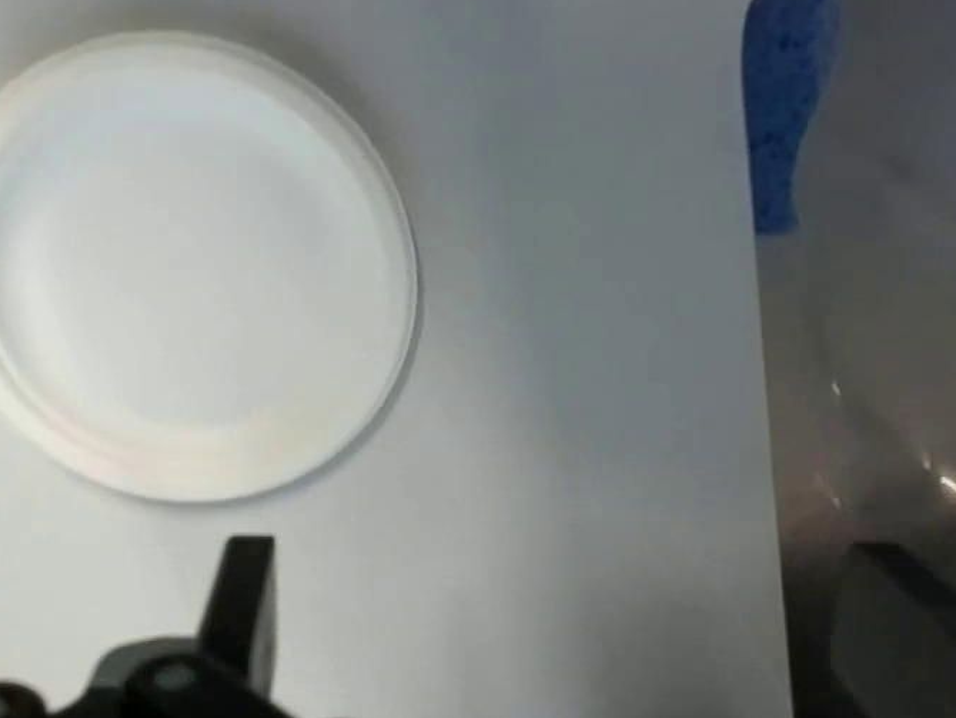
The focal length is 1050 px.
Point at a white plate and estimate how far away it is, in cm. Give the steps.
Position in the image: (176, 244)
Endpoints: (176, 33), (176, 500)
Size in the image = 500 - 33 = 467 px
Physical size: about 15.2 cm
Distance = focal length * physical size / size in the image = 1050 * 15.2 / 467 = 34.2 cm
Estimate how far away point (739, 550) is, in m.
0.386
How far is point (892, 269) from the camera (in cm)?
52.1
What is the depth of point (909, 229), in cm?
51.3
